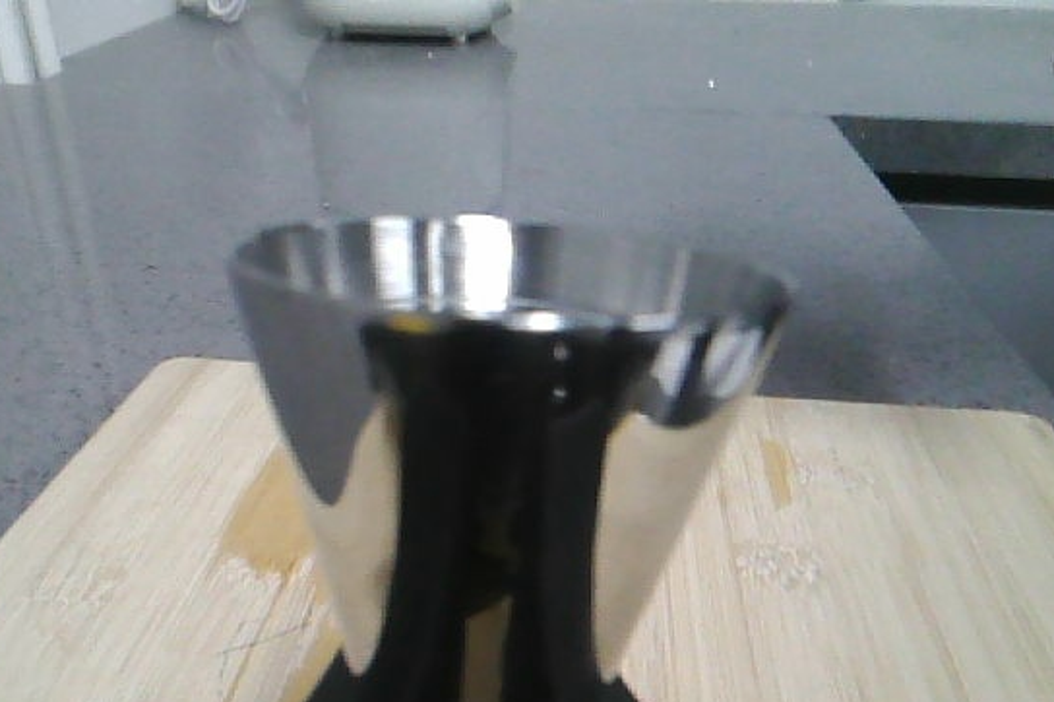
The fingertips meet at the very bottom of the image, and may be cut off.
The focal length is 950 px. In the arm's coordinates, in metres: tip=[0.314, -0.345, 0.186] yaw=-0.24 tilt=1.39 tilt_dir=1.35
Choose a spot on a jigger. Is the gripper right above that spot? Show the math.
Jigger: pixel (502, 396)
Spot straight below the gripper: (468, 698)
Error right in the image ≈ 0.003 m
Error up in the image ≈ -0.031 m (as if seen from straight overhead; perspective puts the point's pixel above the landing spot)
Image right, in the arm's axes = (cos(yaw), sin(yaw)) = (cos(-0.24), sin(-0.24)) = (0.971, -0.238)
Image up, in the arm's axes = (-sin(yaw), cos(yaw)) = (0.238, 0.971)
Move = error right × image right + error up × image up = 0.003 × (0.971, -0.238) + (-0.031) × (0.238, 0.971) = (-0.004, -0.031) m
Goal = tip + move = (0.314, -0.345) + (-0.004, -0.031) = (0.310, -0.376) m
Distance to move = √((-0.004)² + (-0.031)²) = 0.031 m
Lined up (within 0.02 m)? 0.031 ≥ 0.02, so no
